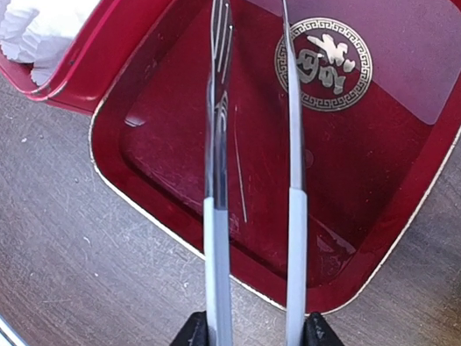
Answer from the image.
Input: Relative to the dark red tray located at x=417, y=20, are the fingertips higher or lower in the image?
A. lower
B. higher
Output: A
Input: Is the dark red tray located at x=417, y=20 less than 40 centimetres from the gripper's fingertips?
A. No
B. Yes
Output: B
